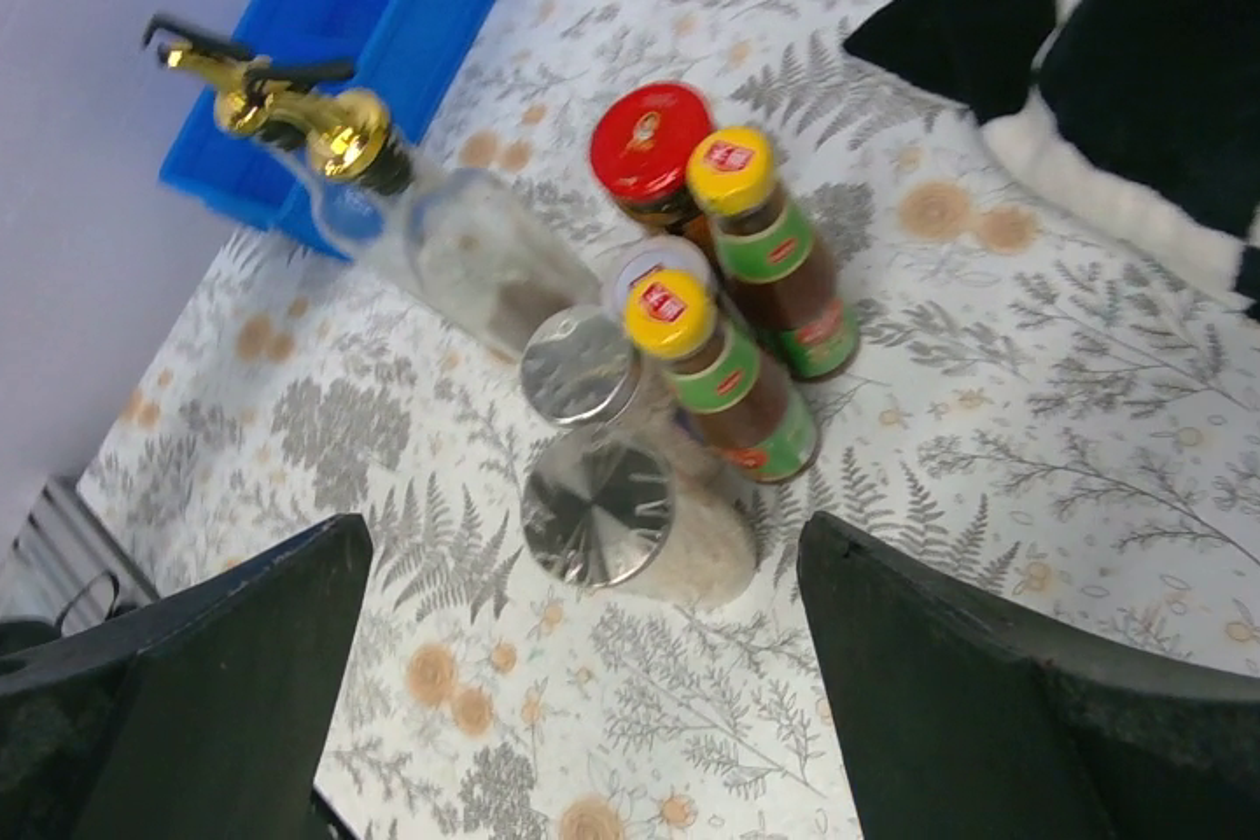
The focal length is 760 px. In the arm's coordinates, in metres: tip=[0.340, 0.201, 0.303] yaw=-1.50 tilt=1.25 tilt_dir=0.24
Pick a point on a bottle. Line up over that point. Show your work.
Bottle: at (776, 258)
Spot straight below the gripper: (833, 626)
Gap right in the picture ~ 0.014 m (measured parallel to the ground, though from here the point appears left of the landing spot)
Gap up in the picture ~ 0.143 m
Picture right, in the arm's axes = (cos(yaw), sin(yaw)) = (cos(-1.50), sin(-1.50)) = (0.071, -0.997)
Picture up, in the arm's axes = (-sin(yaw), cos(yaw)) = (0.997, 0.071)
Move = gap right * picture right + gap up * picture up = 0.014 * (0.071, -0.997) + 0.143 * (0.997, 0.071) = (0.144, -0.004) m
Goal = tip + move = (0.340, 0.201) + (0.144, -0.004) = (0.484, 0.197) m
Distance to move = sqrt(0.144**2 + (-0.004)**2) = 0.144 m
Lined up before the move (within 0.02 m)? 0.144 >= 0.02, so no
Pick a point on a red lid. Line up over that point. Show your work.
Red lid: at (651, 130)
Spot straight below the gripper: (833, 626)
Gap right in the picture ~ -0.041 m
Gap up in the picture ~ 0.233 m
Picture right, in the arm's axes = (cos(yaw), sin(yaw)) = (cos(-1.50), sin(-1.50)) = (0.071, -0.997)
Picture up, in the arm's axes = (-sin(yaw), cos(yaw)) = (0.997, 0.071)
Move = gap right * picture right + gap up * picture up = -0.041 * (0.071, -0.997) + 0.233 * (0.997, 0.071) = (0.229, 0.057) m
Goal = tip + move = (0.340, 0.201) + (0.229, 0.057) = (0.569, 0.258) m
Distance to move = sqrt(0.229**2 + 0.057**2) = 0.236 m
Lined up before the move (within 0.02 m)? 0.236 >= 0.02, so no
